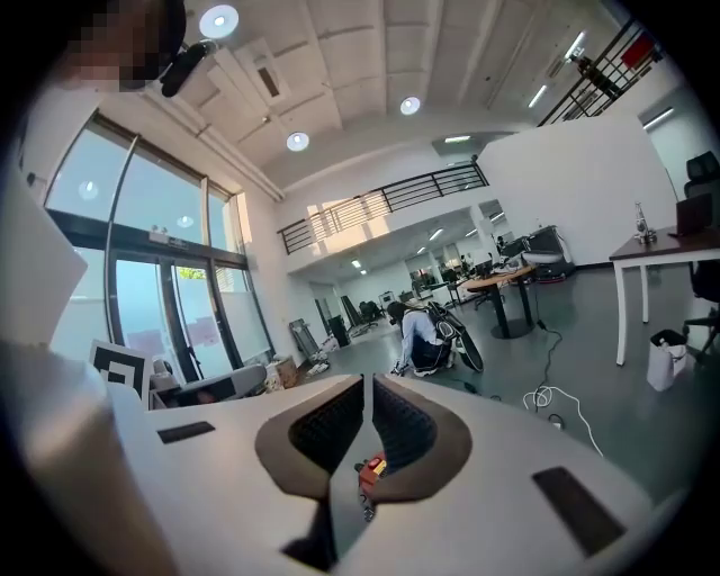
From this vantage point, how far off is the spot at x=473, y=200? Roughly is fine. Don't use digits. Three hundred seventy-one centimetres
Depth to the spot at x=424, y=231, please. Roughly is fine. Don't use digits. Four hundred forty-eight centimetres
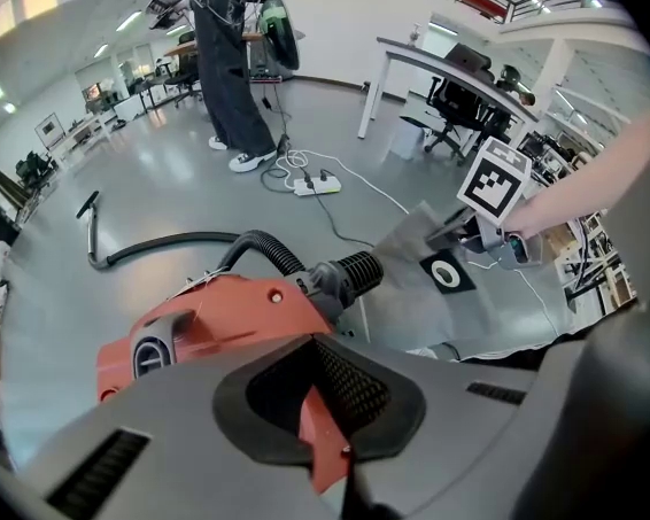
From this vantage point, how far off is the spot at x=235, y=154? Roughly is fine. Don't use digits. Eighty-nine centimetres
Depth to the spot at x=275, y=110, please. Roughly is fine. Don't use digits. One hundred thirty-six centimetres
